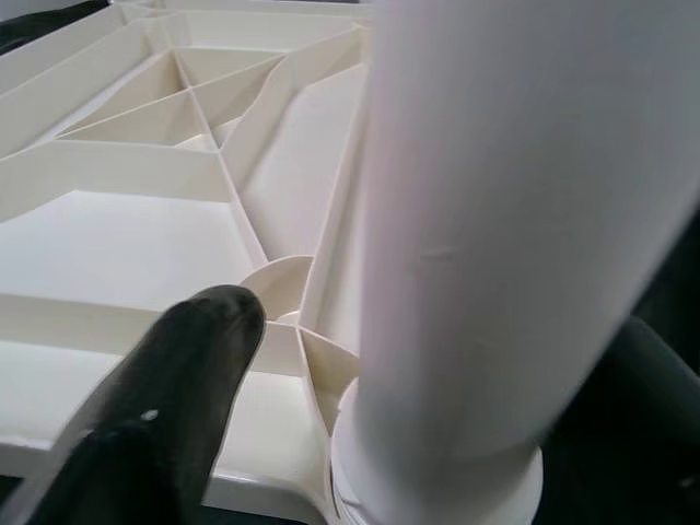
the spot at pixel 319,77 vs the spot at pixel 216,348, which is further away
The spot at pixel 319,77

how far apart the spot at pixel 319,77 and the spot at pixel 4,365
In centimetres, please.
Roughly 25.6 centimeters

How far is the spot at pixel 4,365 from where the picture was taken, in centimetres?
Roughly 12.7 centimeters

